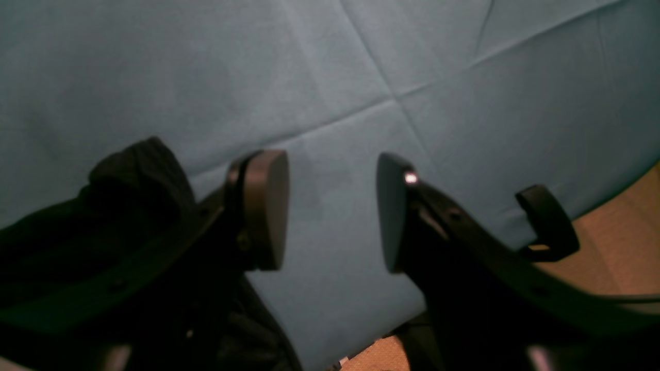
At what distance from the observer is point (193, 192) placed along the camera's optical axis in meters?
0.221

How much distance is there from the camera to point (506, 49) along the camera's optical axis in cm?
30.6

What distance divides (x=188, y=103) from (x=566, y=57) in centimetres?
40.3

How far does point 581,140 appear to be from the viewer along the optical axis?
0.293 meters

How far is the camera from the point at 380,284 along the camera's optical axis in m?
0.224

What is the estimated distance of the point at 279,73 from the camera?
0.261 meters

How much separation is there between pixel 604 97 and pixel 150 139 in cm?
45.7

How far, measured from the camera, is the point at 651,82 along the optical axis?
1.081ft

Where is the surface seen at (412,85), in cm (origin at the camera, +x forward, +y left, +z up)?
(27.8, -8.0, 9.9)

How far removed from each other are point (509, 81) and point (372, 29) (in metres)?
0.155

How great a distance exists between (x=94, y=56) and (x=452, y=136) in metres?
0.329

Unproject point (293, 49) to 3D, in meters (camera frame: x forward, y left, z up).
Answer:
(0.270, 0.036, 0.130)

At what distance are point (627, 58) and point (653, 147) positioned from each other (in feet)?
0.370

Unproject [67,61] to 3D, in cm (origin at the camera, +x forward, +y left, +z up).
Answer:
(23.8, 22.6, 10.7)

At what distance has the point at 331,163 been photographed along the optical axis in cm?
24.4

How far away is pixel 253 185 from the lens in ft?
0.269

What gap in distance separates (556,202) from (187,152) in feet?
1.024

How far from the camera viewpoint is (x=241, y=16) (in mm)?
272
